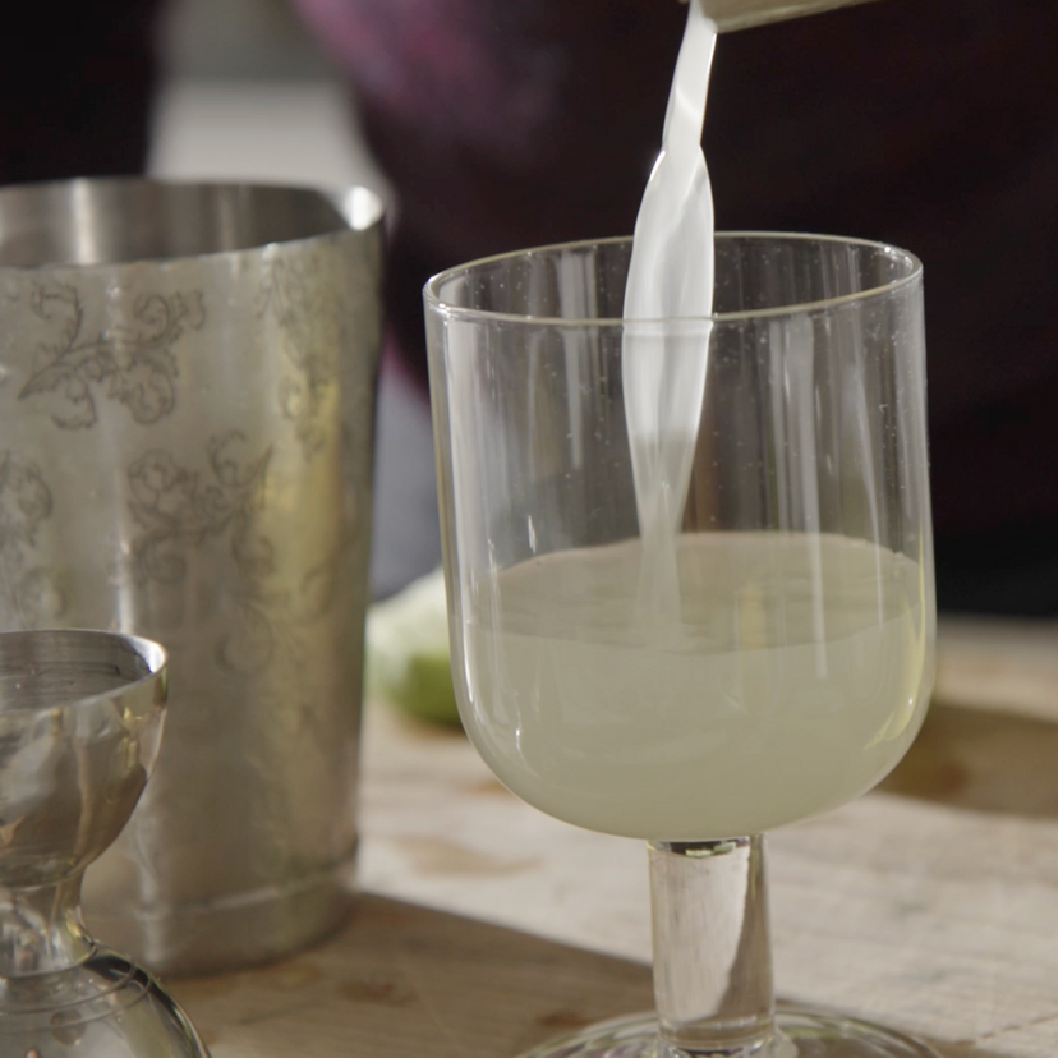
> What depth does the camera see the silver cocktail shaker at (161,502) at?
Depth: 500 millimetres.
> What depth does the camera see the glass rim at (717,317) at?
Depth: 421 millimetres.
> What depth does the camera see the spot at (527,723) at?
Depth: 447 millimetres.
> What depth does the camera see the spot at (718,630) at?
Depth: 430 millimetres.
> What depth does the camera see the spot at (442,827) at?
Depth: 592 millimetres.
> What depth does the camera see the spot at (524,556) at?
Depth: 444 millimetres.
